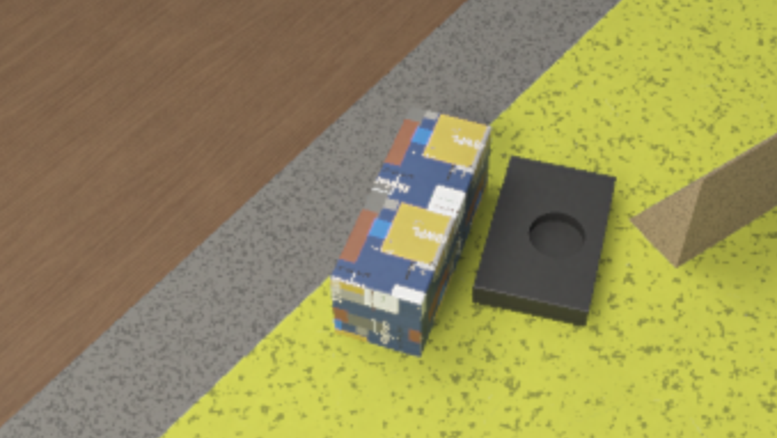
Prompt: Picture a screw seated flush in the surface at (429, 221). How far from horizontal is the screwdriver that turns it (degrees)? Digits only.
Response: 90

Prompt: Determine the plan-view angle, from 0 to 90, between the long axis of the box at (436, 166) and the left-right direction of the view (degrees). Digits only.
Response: 70

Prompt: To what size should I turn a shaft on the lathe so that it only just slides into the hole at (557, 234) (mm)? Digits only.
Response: 33

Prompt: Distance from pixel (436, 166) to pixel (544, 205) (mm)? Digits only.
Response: 74

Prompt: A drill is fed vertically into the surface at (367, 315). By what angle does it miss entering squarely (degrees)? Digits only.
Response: 90

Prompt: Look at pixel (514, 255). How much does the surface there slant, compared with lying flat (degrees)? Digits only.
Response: 0

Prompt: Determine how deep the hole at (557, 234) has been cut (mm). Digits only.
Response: 8

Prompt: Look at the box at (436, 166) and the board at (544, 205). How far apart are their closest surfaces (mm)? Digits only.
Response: 10

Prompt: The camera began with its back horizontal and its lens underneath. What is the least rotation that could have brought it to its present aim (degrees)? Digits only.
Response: 37

